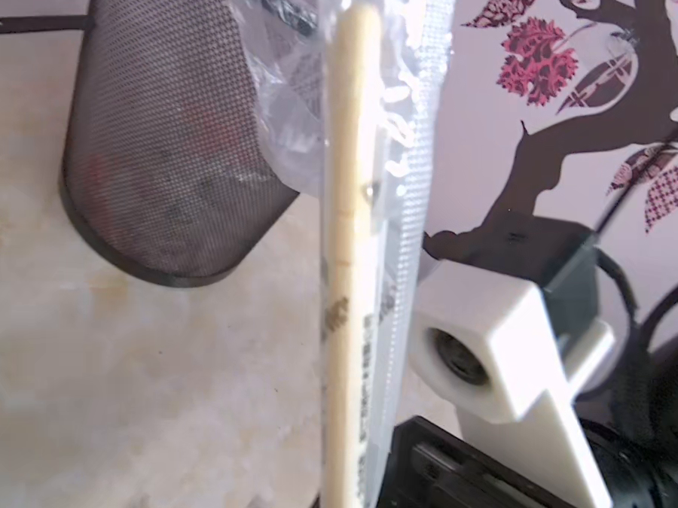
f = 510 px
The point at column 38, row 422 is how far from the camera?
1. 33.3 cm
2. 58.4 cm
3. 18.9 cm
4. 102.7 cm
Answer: 1
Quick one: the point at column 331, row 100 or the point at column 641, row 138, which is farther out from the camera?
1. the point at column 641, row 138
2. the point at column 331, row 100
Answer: 1
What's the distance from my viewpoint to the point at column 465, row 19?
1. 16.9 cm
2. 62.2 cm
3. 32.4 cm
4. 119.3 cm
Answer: 2
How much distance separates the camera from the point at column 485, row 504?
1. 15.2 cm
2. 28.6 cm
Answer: 1
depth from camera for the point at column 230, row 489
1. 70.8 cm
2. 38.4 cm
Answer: 2
